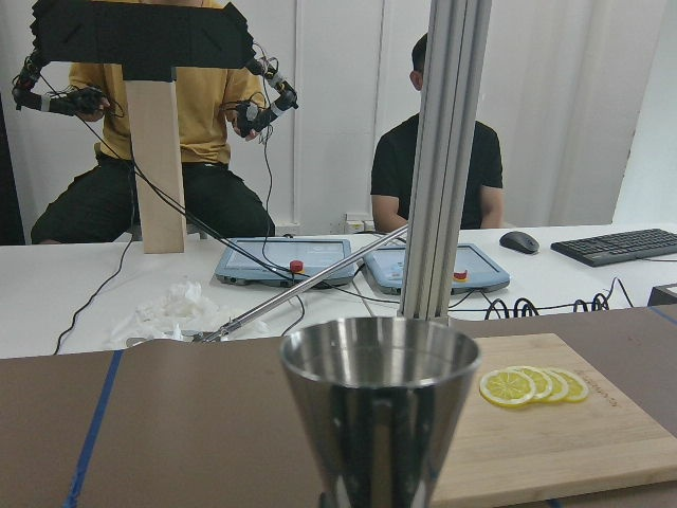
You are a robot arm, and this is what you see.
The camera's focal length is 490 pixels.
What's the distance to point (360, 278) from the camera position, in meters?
About 1.100 m.
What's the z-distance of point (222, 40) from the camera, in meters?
About 1.051 m.
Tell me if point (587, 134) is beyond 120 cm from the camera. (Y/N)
Y.
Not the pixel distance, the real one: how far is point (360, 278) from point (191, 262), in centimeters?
About 39.2 cm.
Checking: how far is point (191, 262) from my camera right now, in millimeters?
About 1142 mm.
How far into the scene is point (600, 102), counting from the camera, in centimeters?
About 229.9 cm.
